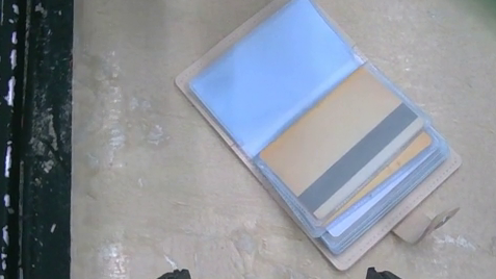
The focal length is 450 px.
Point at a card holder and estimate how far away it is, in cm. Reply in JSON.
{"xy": [250, 62], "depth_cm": 28.0}
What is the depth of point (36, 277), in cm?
26.5
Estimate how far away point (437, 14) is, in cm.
30.3
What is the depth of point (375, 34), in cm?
29.9
